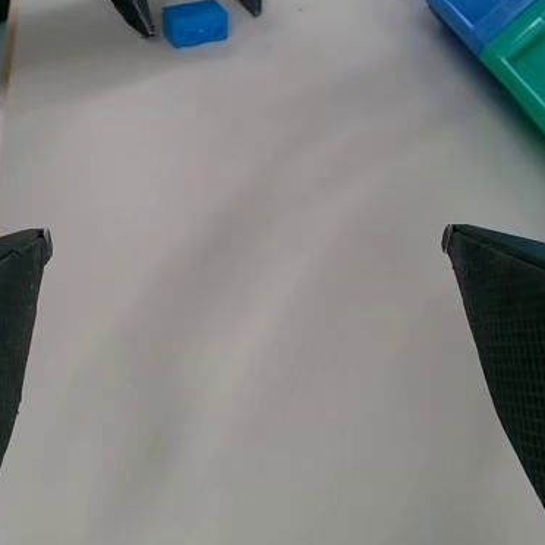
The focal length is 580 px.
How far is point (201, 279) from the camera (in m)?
0.20
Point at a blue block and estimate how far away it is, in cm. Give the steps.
Location: (191, 24)
Opposite edges: (163, 29), (228, 18)
Apparent size = sqrt((228 - 163)^2 + (29 - 18)^2) = 66 px
True size: about 3.4 cm
Depth = focal length * true size / apparent size = 580 * 3.4 / 66 = 29.9 cm
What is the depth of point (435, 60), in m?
0.31
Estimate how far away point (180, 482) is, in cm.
15.1
